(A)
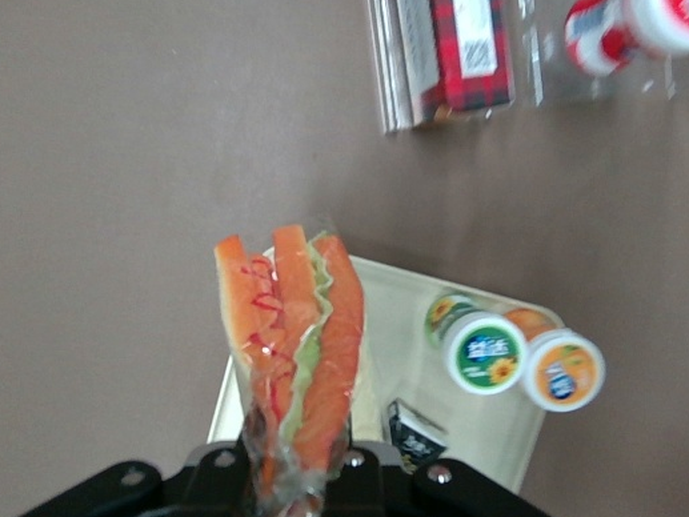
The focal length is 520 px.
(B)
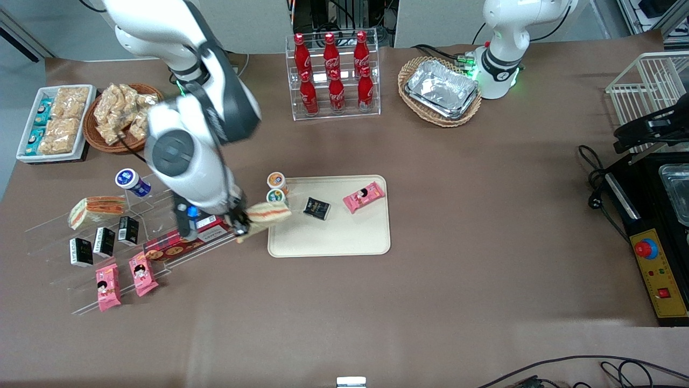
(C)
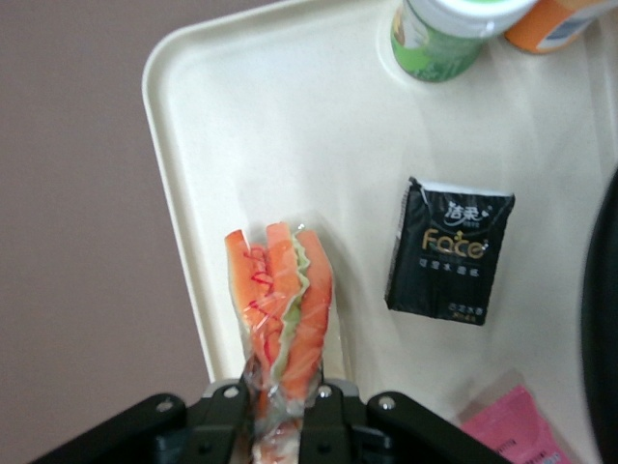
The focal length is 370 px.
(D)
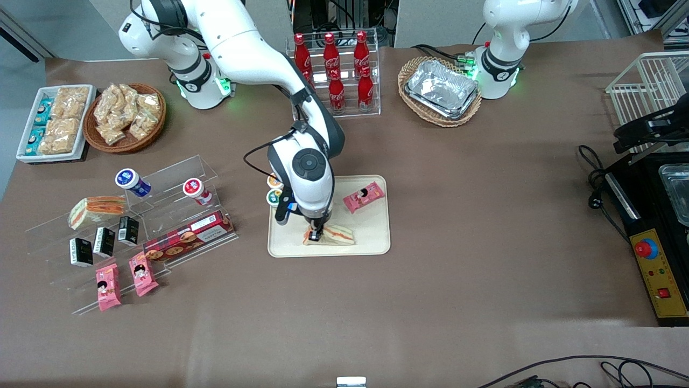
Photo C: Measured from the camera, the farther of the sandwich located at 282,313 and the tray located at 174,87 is the tray.
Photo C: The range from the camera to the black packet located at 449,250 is 7.4 inches.
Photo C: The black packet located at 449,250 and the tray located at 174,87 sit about 7.2 inches from each other.
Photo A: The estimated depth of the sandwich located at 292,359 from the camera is 6.1 inches.
